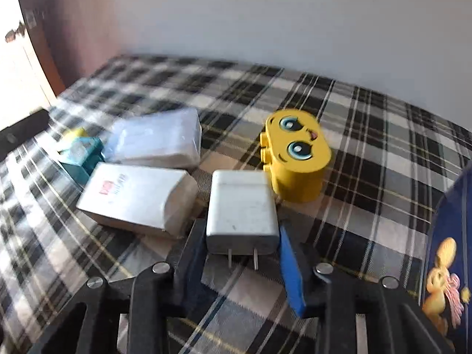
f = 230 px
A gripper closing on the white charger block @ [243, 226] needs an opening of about 36 mm.
